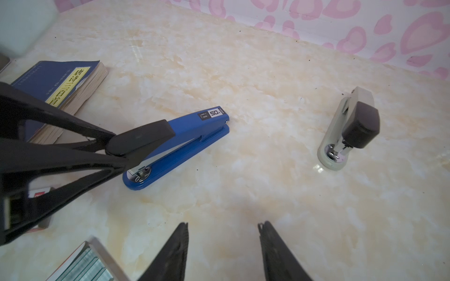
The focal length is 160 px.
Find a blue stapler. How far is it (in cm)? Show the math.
Pixel: (200, 127)
Edges: (122, 176), (223, 110)
Size in the image = √((223 − 122)² + (176 − 110)²) = 121 px
Physical size ≈ 14.7 cm
Distance from the camera = focal length × physical size ÷ size in the image = 160 × 14.7 ÷ 121 = 19.4 cm
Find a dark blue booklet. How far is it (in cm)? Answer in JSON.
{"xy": [52, 81], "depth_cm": 26.3}
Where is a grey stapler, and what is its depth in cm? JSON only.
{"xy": [354, 128], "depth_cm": 18.0}
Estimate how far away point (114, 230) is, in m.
0.169
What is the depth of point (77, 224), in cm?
16.9
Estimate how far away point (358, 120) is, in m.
0.179
